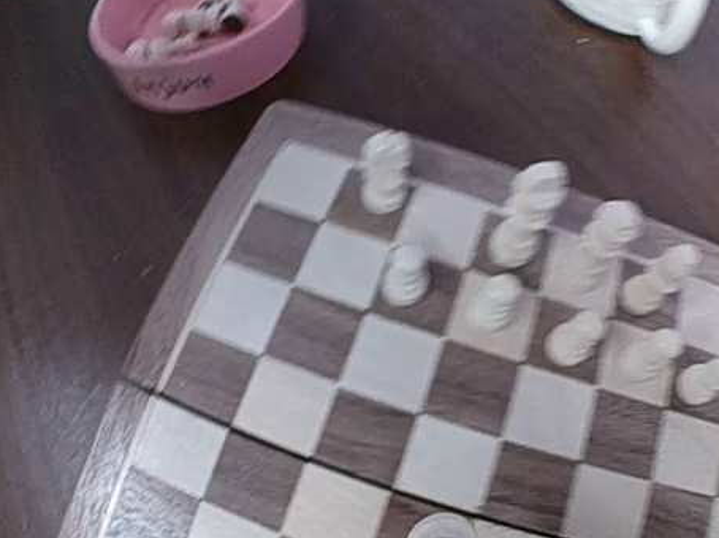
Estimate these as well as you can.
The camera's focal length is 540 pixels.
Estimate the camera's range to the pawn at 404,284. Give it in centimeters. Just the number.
20
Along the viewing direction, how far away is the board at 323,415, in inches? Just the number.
7
